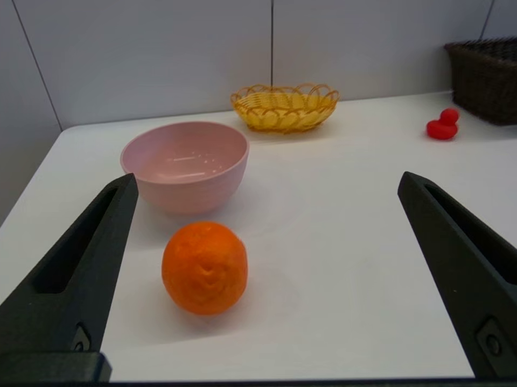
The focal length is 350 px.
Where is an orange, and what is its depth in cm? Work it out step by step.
Location: (204, 256)
Opposite edges: (204, 221), (204, 314)
Size in pixels = 314 − 221 = 93 px
Actual size ≈ 7.7 cm
Depth = focal length × actual size ÷ size in pixels = 350 × 7.7 ÷ 93 = 29.0 cm
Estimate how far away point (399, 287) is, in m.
0.33
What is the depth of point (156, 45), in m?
0.60
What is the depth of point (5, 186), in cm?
70.3
